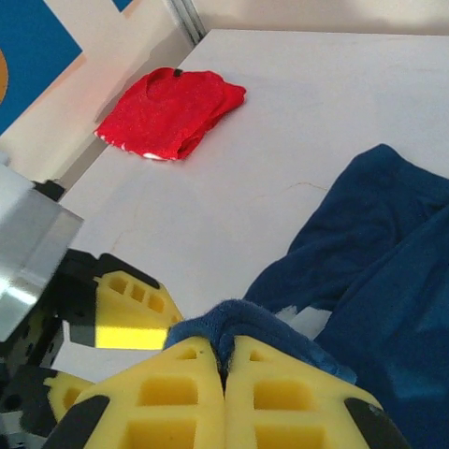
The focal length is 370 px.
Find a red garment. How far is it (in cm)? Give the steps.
Pixel: (161, 119)
Endpoints: (128, 150), (210, 72)
Apparent span = sqrt((210 - 128)^2 + (150 - 72)^2) = 113 px
Real span ≈ 19.5 cm
Depth = focal length * real span / apparent span = 370 * 19.5 / 113 = 63.8 cm
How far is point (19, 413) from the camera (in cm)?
14.1
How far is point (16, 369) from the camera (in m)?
0.158
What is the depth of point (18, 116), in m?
0.628
